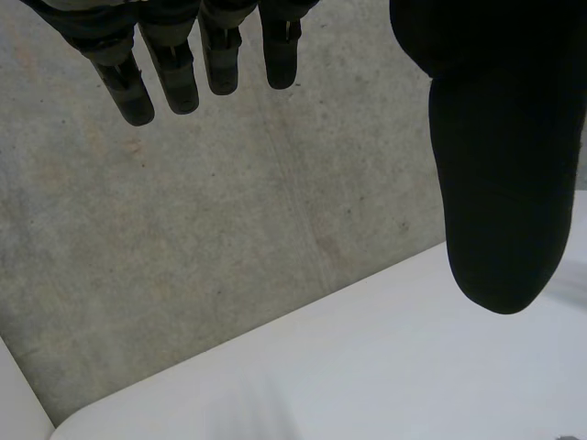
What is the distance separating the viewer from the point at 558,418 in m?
0.361

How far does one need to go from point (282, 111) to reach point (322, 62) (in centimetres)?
12.6

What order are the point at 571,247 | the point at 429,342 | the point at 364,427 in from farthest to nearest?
1. the point at 571,247
2. the point at 429,342
3. the point at 364,427

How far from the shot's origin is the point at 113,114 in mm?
614

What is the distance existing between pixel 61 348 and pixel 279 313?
404mm

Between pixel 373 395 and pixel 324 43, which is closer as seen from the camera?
pixel 373 395

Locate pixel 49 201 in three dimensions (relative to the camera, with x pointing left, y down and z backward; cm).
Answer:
(41.6, -3.7, -60.8)

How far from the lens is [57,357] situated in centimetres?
64.5

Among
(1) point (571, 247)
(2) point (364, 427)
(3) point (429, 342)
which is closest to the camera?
(2) point (364, 427)

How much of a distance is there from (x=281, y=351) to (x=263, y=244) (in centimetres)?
20.7

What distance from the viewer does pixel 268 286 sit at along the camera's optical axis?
0.733 metres

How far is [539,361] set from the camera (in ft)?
1.414

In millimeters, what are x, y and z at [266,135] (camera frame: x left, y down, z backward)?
(54, -169, -692)

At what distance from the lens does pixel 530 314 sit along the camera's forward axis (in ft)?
1.667

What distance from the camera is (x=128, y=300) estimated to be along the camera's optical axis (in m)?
0.664

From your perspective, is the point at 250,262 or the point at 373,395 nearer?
the point at 373,395

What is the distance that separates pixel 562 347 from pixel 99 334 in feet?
2.377

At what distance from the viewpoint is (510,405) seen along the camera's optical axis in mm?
391

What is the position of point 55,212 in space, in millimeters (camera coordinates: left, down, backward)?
(410, -19, -612)

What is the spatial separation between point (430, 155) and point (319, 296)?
397mm

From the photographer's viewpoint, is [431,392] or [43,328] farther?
[43,328]

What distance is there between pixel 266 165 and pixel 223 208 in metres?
0.118

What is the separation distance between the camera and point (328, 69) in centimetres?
70.7
